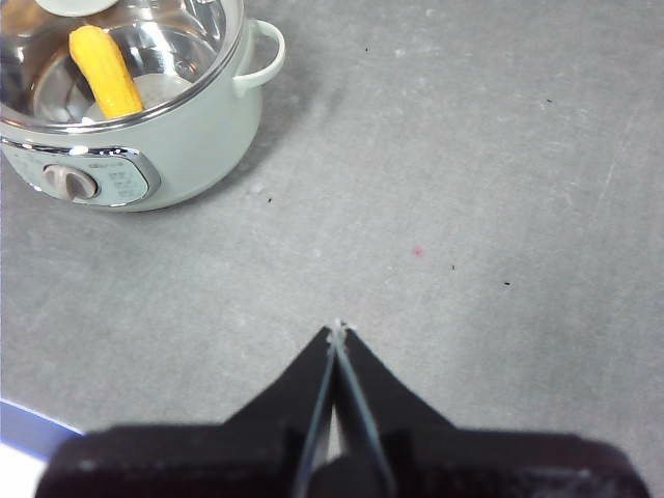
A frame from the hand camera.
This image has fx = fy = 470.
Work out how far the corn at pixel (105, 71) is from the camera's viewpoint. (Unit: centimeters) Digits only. 43.2
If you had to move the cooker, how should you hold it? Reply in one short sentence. Grip it by its side handles and keep it level so nothing inside tips out.
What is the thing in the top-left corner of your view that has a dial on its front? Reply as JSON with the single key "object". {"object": "electric cooking pot"}
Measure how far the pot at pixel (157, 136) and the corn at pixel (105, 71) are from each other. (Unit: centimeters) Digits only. 12.6
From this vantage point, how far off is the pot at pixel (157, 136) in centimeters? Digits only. 36.4
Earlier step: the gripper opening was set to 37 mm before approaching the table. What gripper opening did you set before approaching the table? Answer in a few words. 37 mm
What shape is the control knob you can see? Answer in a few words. Round, with a raised grip
